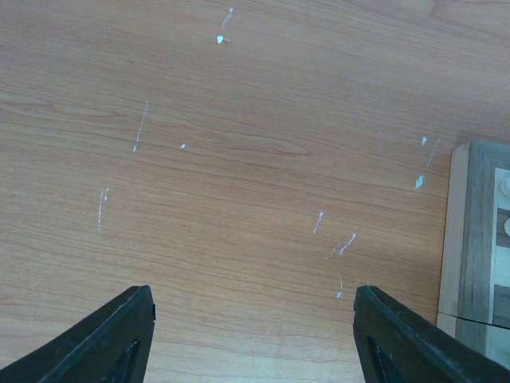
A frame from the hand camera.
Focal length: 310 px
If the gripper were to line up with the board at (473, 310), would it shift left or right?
Right
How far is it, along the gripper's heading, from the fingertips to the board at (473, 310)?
About 0.098 meters
